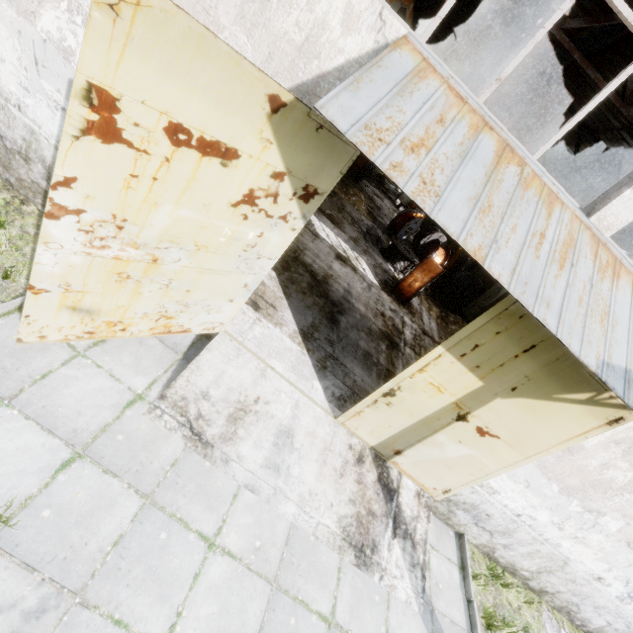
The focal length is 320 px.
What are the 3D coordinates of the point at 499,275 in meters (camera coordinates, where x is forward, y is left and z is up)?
(2.77, -1.60, 0.36)

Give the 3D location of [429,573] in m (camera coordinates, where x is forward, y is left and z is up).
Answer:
(5.86, -2.10, -4.75)

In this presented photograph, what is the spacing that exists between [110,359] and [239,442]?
7.62 feet

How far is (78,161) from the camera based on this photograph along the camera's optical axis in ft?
8.28

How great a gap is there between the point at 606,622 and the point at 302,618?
317 inches

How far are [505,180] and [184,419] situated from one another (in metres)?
5.15

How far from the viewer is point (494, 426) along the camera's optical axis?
17.8 feet

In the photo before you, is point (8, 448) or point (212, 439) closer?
point (8, 448)

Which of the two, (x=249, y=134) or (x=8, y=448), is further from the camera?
(x=8, y=448)

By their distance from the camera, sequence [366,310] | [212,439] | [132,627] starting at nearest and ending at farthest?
1. [132,627]
2. [212,439]
3. [366,310]

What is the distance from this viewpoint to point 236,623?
3.68 meters

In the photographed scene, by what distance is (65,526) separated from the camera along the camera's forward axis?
10.9 feet

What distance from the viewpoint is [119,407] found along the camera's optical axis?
4363 millimetres

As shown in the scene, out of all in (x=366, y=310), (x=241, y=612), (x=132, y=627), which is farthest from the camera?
(x=366, y=310)

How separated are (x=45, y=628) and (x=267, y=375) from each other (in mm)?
3860

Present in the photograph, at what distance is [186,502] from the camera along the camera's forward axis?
13.6 ft

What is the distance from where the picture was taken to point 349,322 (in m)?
9.30

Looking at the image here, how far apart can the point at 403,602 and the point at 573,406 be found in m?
4.17

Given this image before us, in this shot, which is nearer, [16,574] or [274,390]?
[16,574]

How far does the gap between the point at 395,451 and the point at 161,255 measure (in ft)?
17.8

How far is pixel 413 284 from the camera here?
12.4 meters

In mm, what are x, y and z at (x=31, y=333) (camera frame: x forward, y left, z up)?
(3676, 3314, -201)

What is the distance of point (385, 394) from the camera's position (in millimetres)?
5668
